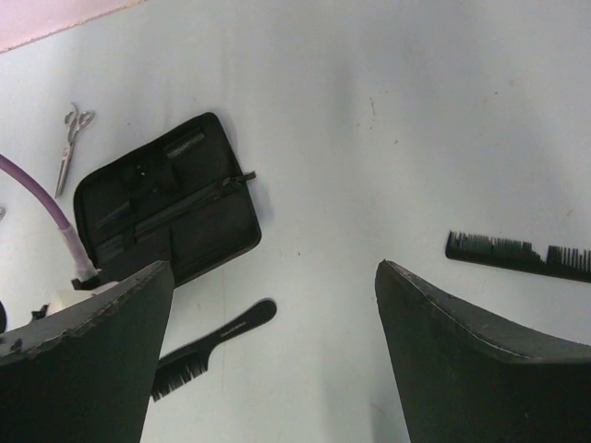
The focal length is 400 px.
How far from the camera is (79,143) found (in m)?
0.565

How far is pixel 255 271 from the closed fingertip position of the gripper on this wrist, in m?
0.274

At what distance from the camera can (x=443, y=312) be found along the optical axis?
94mm

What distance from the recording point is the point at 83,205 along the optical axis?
0.497m

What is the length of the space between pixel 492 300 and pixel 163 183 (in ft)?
1.219

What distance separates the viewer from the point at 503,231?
1.209 ft

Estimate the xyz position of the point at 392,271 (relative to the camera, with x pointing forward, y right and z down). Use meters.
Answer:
(0.130, 0.031, 0.016)

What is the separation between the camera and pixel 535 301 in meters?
0.342

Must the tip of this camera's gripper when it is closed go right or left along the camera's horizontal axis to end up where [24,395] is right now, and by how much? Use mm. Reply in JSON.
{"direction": "left", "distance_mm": 34}

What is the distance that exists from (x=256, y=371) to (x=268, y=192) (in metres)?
0.190

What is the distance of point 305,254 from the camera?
0.411 m

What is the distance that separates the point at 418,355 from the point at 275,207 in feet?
1.120

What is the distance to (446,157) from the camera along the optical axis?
40.8 centimetres

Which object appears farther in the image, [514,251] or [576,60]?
[576,60]

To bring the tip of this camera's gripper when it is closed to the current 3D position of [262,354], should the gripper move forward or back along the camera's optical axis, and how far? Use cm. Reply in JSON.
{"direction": "forward", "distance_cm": 23.7}

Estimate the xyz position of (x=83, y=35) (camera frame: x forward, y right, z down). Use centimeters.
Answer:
(65.7, -36.3, -31.9)

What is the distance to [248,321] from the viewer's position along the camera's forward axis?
40.1cm

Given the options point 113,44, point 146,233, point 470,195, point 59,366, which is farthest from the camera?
point 113,44

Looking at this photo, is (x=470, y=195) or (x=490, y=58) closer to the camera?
(x=470, y=195)

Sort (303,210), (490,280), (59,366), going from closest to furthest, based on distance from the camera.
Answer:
(59,366) → (490,280) → (303,210)

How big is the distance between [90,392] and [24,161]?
63.5 cm

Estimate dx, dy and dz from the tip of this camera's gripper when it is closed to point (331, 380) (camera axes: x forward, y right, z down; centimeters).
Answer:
(21.2, 4.0, 12.7)

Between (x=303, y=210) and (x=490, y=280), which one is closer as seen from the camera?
(x=490, y=280)

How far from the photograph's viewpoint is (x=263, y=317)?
0.398 m

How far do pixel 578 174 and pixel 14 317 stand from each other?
648mm

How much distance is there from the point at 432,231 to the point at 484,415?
325 millimetres

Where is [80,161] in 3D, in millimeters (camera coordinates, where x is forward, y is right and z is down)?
(551, -308, -85)
